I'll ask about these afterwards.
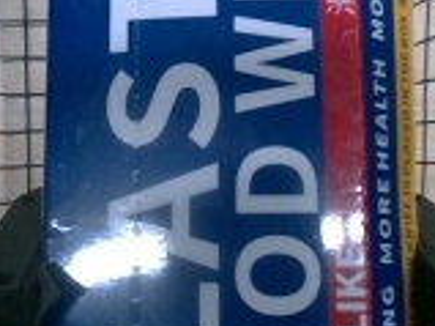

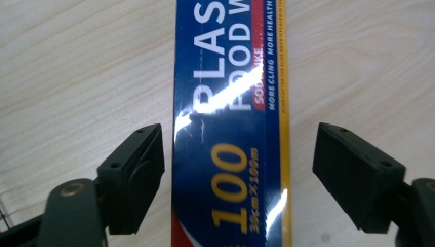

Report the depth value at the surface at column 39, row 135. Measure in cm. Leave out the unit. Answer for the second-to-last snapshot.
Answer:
21.9
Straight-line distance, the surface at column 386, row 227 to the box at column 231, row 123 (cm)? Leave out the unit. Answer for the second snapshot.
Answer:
6.4
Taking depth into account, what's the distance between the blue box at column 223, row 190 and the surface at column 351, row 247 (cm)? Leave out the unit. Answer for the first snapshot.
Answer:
1.6
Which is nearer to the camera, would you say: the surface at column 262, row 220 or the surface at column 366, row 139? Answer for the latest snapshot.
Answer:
surface at column 262, row 220
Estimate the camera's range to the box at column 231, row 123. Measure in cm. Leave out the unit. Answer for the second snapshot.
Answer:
9.5
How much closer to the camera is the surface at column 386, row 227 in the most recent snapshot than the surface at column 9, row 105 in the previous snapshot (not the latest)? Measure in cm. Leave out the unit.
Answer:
14.6
